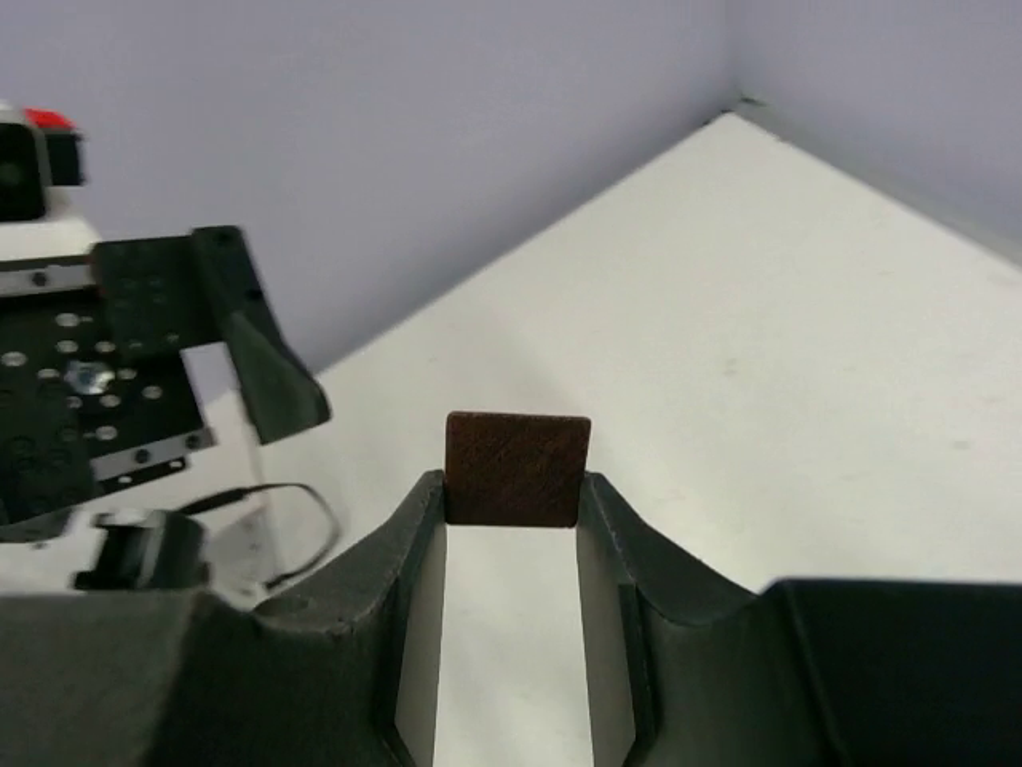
### Exceeds 2 cm in width: the dark brown block located at (516, 468)?
A: No
B: Yes
B

